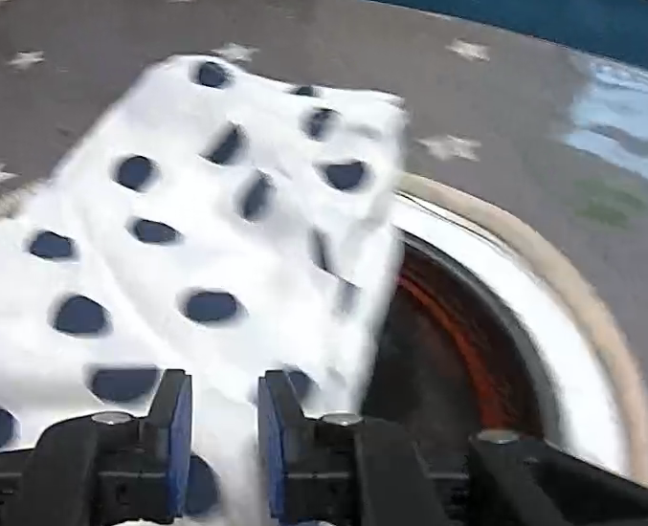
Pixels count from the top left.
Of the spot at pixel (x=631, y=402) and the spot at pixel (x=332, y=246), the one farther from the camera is the spot at pixel (x=332, y=246).
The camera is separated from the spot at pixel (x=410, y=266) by 28.8 cm.
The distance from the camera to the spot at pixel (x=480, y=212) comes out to 31.2 cm.
